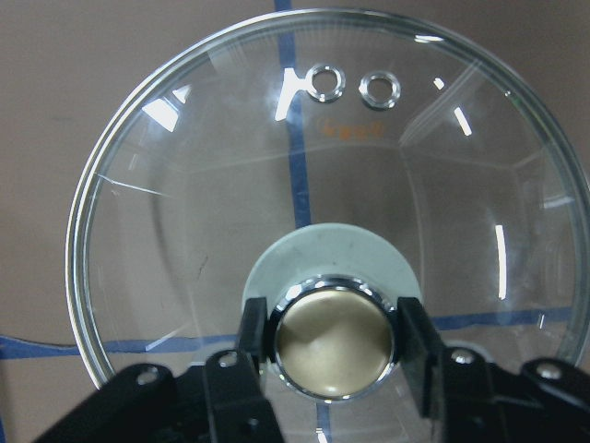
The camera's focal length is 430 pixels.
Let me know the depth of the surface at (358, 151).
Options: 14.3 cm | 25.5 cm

25.5 cm

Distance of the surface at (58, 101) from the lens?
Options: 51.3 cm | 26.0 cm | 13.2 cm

26.0 cm

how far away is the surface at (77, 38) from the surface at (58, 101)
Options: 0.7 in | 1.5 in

1.5 in

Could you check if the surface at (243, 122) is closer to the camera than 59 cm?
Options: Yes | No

Yes

